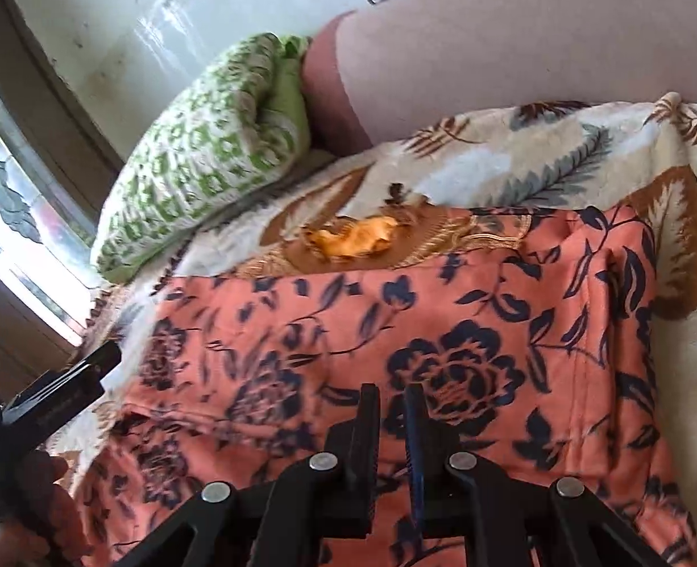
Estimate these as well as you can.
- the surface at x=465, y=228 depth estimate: 259 millimetres
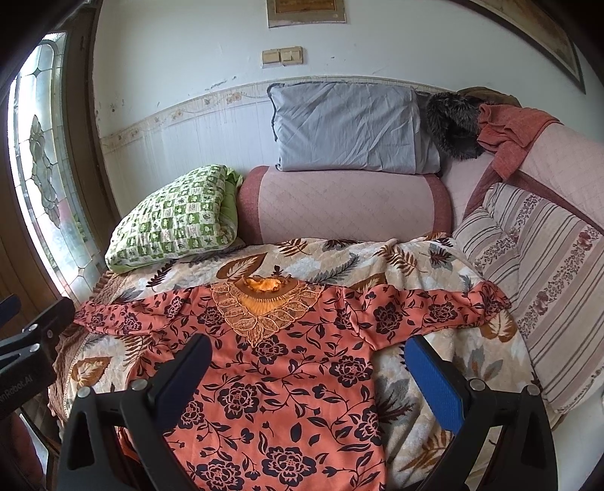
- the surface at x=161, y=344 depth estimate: 423 millimetres
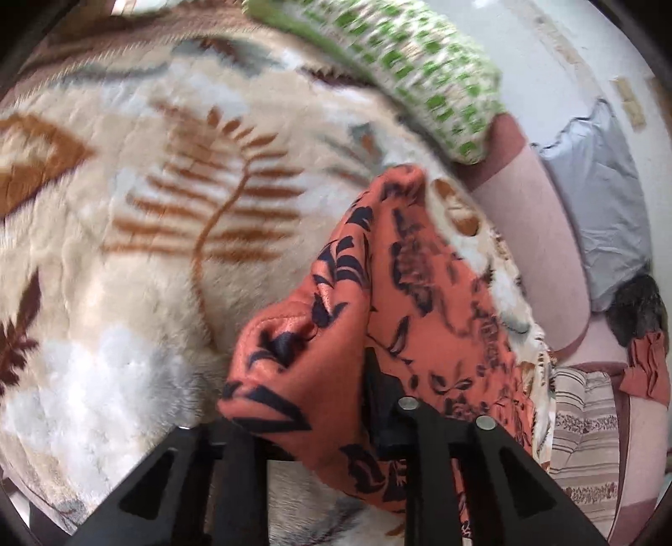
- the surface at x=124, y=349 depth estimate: 75 millimetres
